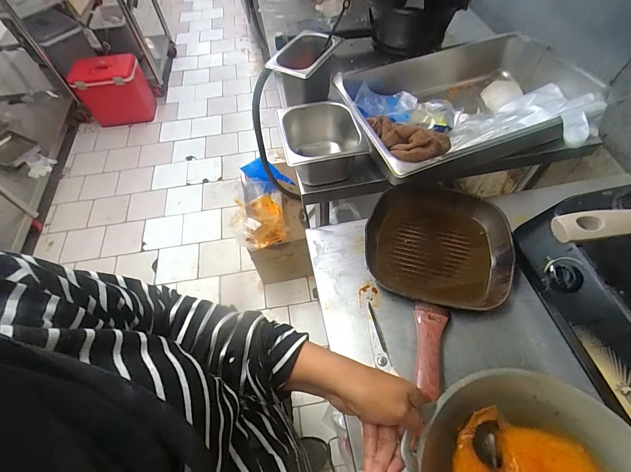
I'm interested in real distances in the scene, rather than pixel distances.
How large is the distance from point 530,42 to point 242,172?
1.136 metres

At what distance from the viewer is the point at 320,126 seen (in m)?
0.734

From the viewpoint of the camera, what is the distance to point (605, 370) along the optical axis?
43.7 centimetres

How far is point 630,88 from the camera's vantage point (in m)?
0.768

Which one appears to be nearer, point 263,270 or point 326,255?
point 326,255

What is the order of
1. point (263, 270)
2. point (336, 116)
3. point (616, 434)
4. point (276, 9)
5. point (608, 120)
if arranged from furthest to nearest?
1. point (263, 270)
2. point (276, 9)
3. point (608, 120)
4. point (336, 116)
5. point (616, 434)

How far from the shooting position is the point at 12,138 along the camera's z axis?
1.835 metres

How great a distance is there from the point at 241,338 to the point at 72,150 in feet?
8.366

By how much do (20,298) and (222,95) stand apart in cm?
247.7

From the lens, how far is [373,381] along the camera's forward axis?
12.14 inches

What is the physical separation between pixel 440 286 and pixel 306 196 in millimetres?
324

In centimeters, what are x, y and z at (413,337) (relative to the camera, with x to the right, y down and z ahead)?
(15.8, 16.3, 51.6)

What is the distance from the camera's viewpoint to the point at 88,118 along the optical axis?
2175mm

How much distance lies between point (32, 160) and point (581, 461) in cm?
240.2

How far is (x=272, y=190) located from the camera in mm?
1423

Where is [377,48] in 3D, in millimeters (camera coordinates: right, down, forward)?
(178, -543, 925)

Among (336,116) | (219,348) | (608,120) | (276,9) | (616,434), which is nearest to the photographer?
(219,348)

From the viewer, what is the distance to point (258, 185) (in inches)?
57.69

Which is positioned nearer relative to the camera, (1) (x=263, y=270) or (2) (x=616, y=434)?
(2) (x=616, y=434)

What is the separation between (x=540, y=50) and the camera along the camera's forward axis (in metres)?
0.772

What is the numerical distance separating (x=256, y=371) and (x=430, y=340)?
27.4cm

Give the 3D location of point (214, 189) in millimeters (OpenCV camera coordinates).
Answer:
(-586, -270, 1858)
